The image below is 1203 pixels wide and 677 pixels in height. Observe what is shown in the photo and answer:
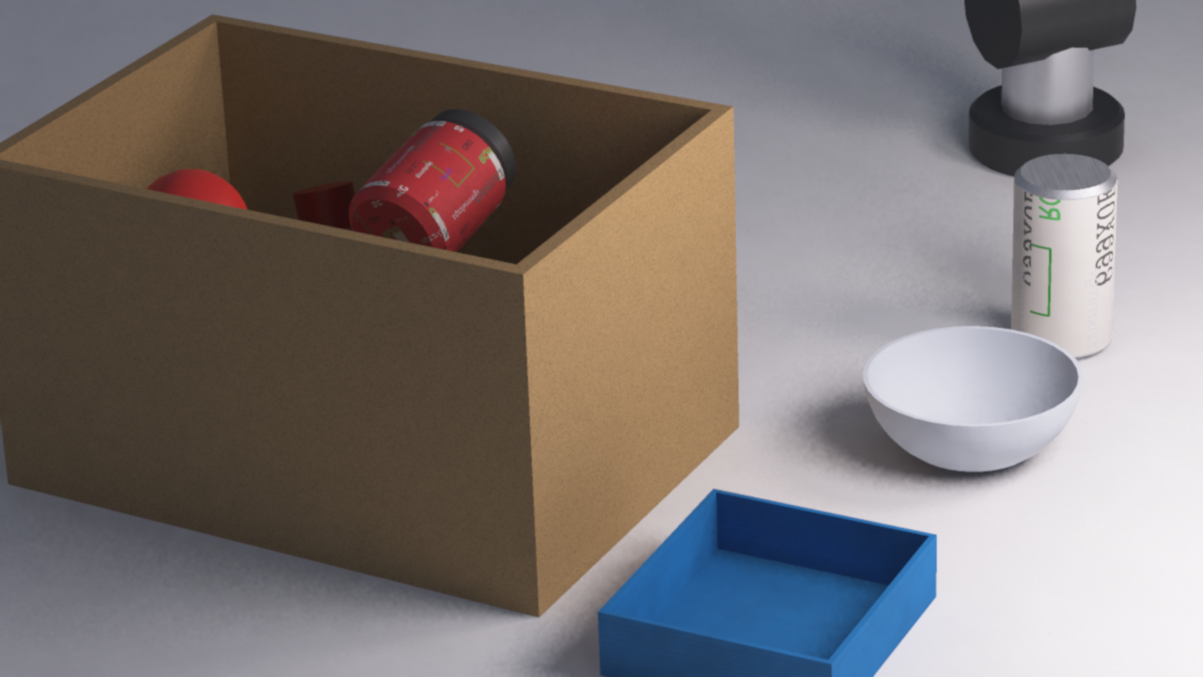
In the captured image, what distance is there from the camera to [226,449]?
86.69 inches

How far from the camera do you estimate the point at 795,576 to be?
2.164 m

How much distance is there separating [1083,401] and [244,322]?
556 millimetres

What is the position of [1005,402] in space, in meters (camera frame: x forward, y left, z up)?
(2.332, -0.255, -0.041)

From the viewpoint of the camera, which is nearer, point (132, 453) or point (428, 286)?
point (428, 286)

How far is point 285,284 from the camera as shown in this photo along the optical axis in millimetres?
2126

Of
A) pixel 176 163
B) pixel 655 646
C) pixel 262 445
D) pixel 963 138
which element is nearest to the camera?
pixel 655 646

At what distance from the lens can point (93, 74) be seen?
9.533ft

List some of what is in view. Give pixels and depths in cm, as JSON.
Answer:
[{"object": "cylinder", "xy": [325, 204], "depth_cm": 229.8}, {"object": "bowl", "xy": [973, 395], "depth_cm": 233.9}]

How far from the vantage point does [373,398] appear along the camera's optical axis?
2.129 m

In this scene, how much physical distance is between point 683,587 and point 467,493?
0.141m

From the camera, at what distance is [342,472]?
2165mm

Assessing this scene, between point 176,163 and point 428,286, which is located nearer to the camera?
point 428,286

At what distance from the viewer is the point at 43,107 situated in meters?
2.849

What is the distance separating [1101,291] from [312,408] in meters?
0.550

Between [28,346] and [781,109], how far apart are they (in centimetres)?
75.6

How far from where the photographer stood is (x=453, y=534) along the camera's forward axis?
2.143 meters

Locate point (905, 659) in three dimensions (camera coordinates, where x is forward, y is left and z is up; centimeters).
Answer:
(208.3, -17.2, -18.1)
